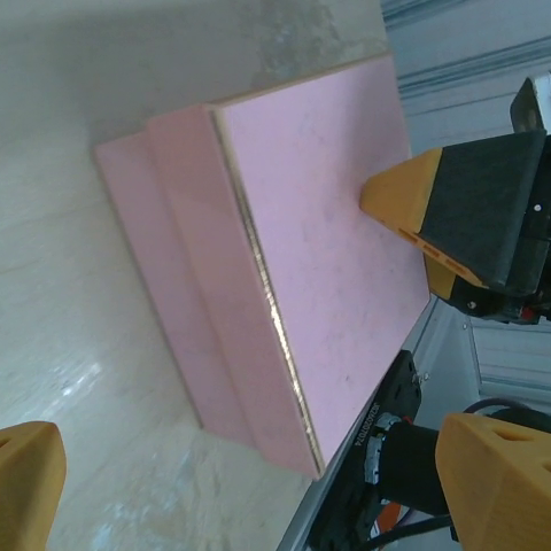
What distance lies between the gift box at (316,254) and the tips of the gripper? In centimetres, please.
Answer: Approximately 9.4 cm.
